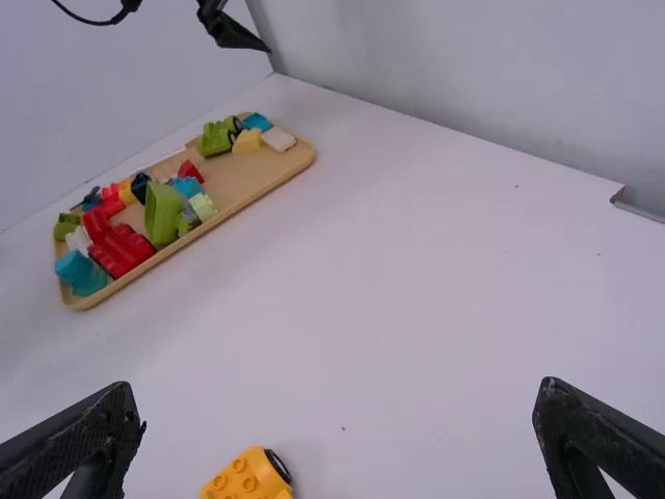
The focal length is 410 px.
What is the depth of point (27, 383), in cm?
42.4
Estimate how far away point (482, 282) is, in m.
0.348
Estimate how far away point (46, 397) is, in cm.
40.2
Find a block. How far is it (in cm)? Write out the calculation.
Pixel: (247, 142)
Opposite edges: (234, 143), (261, 138)
Size in the image = sqrt((261 - 234)^2 + (143 - 138)^2) = 27 px
Physical size: about 4.3 cm
Depth = focal length * physical size / size in the image = 410 * 4.3 / 27 = 65.3 cm
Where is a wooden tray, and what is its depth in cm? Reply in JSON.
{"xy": [239, 179], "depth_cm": 58.9}
